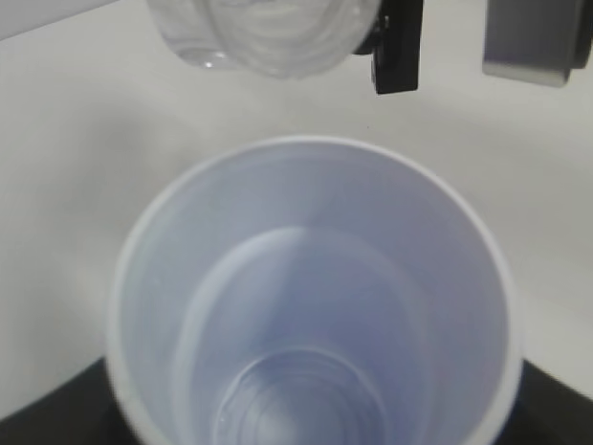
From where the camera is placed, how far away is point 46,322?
0.793 feet

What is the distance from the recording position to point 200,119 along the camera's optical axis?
0.359 metres

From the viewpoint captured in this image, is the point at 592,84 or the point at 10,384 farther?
the point at 592,84

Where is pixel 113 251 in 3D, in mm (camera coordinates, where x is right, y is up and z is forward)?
(-105, -16, 272)

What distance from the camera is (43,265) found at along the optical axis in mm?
264

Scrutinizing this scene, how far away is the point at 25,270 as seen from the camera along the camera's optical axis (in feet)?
0.858

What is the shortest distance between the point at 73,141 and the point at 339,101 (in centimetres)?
20.3

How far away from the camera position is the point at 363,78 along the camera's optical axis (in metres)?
0.406

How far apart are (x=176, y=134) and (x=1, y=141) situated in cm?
11.9

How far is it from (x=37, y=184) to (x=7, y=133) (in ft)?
0.207

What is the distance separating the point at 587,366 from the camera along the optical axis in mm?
239

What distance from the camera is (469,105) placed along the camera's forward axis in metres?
0.387

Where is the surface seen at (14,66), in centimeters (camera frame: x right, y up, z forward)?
(-23.5, 13.0, 39.3)

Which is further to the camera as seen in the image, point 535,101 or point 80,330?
point 535,101

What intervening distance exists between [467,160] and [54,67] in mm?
342

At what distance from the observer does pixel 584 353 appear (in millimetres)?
244

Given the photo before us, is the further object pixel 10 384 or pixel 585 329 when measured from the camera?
pixel 585 329
